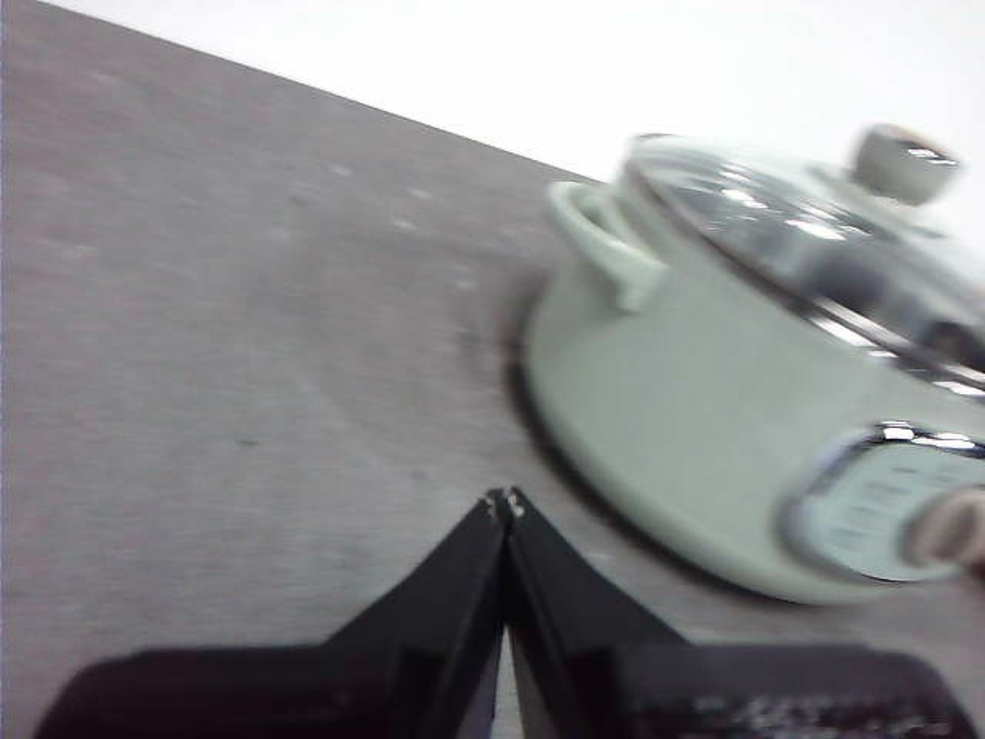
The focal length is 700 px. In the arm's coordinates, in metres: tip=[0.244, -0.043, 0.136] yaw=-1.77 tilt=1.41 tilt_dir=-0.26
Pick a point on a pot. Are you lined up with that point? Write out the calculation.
Pot: pixel (693, 430)
Where the gripper would land if lowered vertically: below the picture
Error right in the picture ≈ 0.099 m
Error up in the picture ≈ 0.133 m
Picture right, in the arm's axes = (cos(yaw), sin(yaw)) = (cos(-1.77), sin(-1.77)) = (-0.198, -0.980)
Picture up, in the arm's axes = (-sin(yaw), cos(yaw)) = (0.980, -0.198)
Move = error right * picture right + error up * picture up = 0.099 * (-0.198, -0.980) + 0.133 * (0.980, -0.198) = (0.111, -0.123) m
New position = tip + move = (0.244, -0.043) + (0.111, -0.123) = (0.355, -0.166) m
Distance to move = sqrt(0.111^2 + (-0.123)^2) = 0.166 m
Lined up (within 0.02 m)? 0.166 >= 0.02, so no
